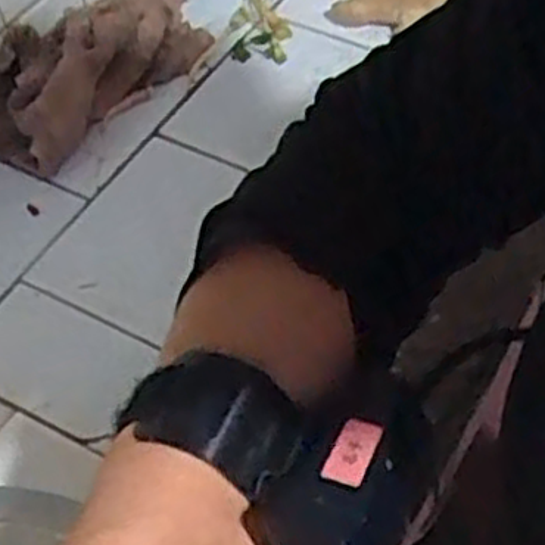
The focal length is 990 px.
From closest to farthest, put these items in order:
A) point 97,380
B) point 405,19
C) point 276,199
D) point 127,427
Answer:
point 127,427 < point 276,199 < point 97,380 < point 405,19

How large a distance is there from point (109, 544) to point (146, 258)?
39.2 cm

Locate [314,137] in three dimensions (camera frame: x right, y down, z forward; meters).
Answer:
(0.016, -0.050, 0.373)

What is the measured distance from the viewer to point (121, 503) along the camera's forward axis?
0.296 metres

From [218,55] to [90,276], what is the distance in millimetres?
210

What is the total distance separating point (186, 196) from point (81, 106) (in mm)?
104

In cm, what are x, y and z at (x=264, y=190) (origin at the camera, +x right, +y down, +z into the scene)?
(-0.3, -3.0, 36.5)

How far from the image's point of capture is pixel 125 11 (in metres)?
0.752

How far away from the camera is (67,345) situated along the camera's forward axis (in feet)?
2.075

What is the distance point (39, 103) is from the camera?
2.346 feet

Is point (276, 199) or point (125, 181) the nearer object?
point (276, 199)

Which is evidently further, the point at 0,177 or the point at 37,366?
the point at 0,177

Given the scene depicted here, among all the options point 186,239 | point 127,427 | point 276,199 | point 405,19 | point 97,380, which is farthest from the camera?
point 405,19

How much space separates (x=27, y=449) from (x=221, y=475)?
1.054 feet

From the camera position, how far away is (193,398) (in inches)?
12.35

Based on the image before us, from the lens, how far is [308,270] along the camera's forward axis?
334mm

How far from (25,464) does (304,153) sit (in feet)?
1.030

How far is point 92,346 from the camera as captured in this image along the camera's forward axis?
2.058 feet

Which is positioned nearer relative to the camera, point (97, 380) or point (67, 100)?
point (97, 380)

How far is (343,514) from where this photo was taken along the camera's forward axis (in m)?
0.288

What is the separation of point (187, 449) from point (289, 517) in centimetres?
3.7

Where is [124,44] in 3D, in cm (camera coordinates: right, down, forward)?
(-10.7, -16.6, 73.9)

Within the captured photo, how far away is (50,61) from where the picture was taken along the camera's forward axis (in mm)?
716
